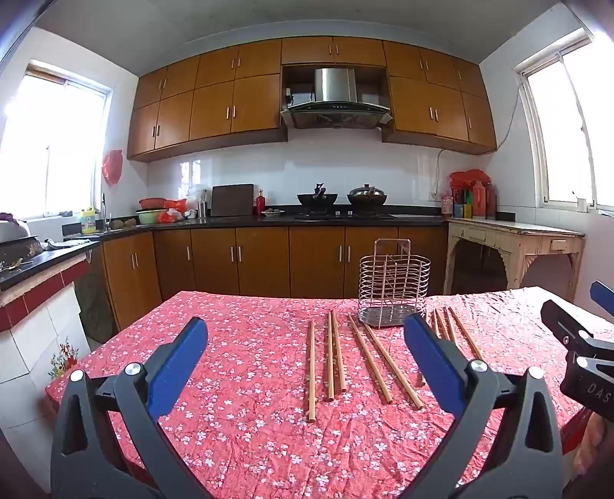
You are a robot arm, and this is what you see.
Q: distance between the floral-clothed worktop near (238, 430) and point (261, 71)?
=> around 221 cm
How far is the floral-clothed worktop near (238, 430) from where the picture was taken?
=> around 20 cm
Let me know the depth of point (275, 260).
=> around 164 cm
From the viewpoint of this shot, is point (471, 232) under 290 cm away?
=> yes
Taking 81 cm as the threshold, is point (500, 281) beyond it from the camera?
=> yes
